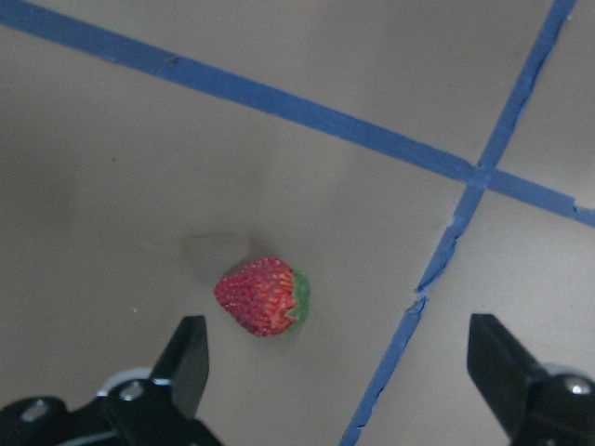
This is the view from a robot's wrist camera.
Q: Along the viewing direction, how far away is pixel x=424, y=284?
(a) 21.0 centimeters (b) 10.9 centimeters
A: a
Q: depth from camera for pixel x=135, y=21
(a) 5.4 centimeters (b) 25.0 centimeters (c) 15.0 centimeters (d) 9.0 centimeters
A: c
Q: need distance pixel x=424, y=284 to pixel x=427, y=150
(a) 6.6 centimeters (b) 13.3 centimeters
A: a
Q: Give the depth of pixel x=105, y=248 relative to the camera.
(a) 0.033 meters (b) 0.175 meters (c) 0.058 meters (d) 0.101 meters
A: b
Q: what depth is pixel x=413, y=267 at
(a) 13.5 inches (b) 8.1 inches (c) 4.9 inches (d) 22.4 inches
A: b
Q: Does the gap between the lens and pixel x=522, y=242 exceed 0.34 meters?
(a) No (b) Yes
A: a
